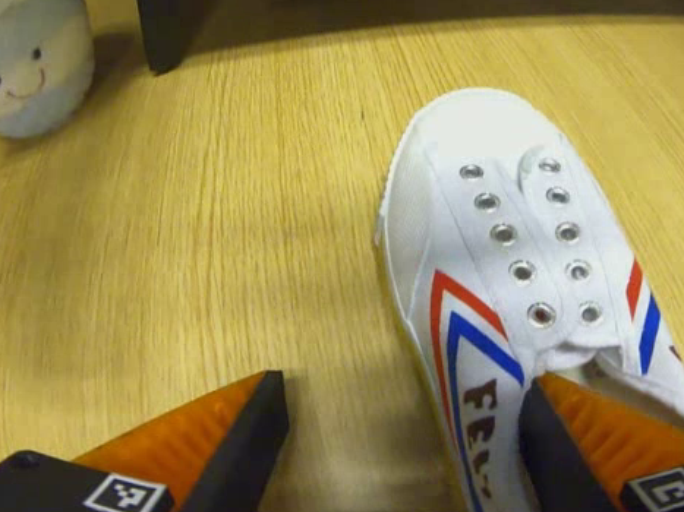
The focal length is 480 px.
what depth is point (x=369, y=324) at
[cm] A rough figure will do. 19 cm
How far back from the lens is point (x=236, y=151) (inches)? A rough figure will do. 9 in
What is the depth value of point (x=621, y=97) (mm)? 230 mm
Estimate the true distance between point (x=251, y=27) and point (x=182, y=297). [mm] 218 mm
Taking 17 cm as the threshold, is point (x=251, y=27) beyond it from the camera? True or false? true
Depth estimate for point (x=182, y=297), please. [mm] 198 mm
